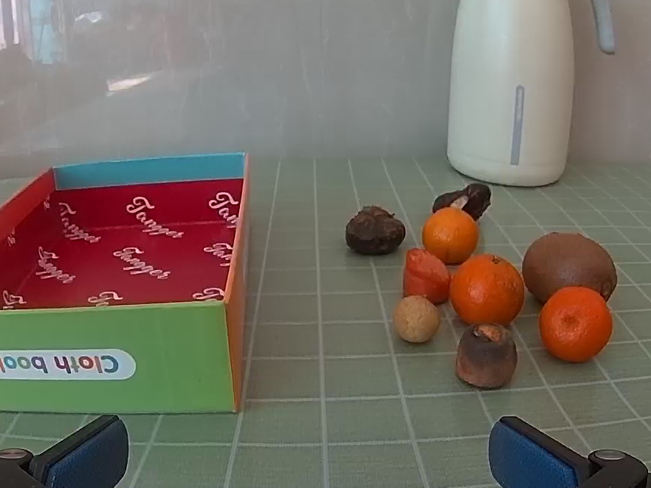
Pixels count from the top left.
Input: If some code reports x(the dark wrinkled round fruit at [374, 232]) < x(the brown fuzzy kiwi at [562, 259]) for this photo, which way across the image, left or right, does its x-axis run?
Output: right
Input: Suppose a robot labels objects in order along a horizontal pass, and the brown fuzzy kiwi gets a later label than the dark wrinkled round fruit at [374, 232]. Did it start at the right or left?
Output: left
